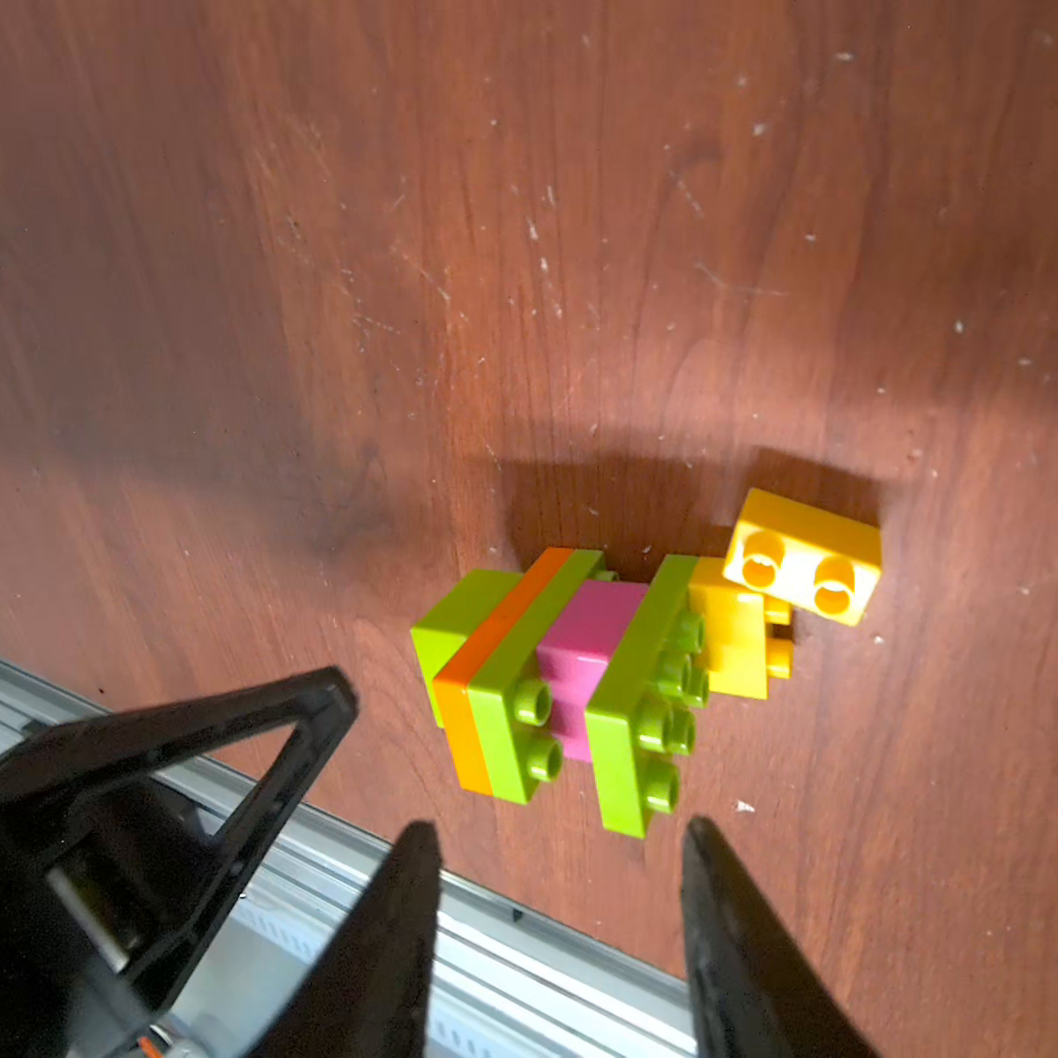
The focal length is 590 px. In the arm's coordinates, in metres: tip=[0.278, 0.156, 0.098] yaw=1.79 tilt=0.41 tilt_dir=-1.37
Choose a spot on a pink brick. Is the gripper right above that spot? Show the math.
Pink brick: pixel (577, 648)
Spot straight below the gripper: (643, 687)
Error right in the picture ≈ -0.018 m
Error up in the picture ≈ 0.000 m
Picture right, in the arm's axes = (cos(yaw), sin(yaw)) = (cos(1.79), sin(1.79)) = (-0.217, 0.976)
Picture up, in the arm's axes = (-sin(yaw), cos(yaw)) = (-0.976, -0.217)
Move = error right × picture right + error up × picture up = -0.018 × (-0.217, 0.976) + 0.000 × (-0.976, -0.217) = (0.004, -0.018) m
Goal = tip + move = (0.278, 0.156) + (0.004, -0.018) = (0.282, 0.138) m
Distance to move = √(0.004² + (-0.018)²) = 0.018 m
Lined up (within 0.02 m)? 0.018 < 0.02, so yes
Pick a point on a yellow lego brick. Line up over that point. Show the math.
Yellow lego brick: pixel (800, 553)
Spot straight below the gripper: (643, 687)
Error right in the picture ≈ 0.027 m
Error up in the picture ≈ 0.023 m
Picture right, in the arm's axes = (cos(yaw), sin(yaw)) = (cos(1.79), sin(1.79)) = (-0.217, 0.976)
Picture up, in the arm's axes = (-sin(yaw), cos(yaw)) = (-0.976, -0.217)
Move = error right × picture right + error up × picture up = 0.027 × (-0.217, 0.976) + 0.023 × (-0.976, -0.217) = (-0.028, 0.021) m
Goal = tip + move = (0.278, 0.156) + (-0.028, 0.021) = (0.250, 0.177) m
Distance to move = √((-0.028)² + 0.021²) = 0.035 m
Lined up before moving (within 0.02 m)? 0.035 ≥ 0.02, so no
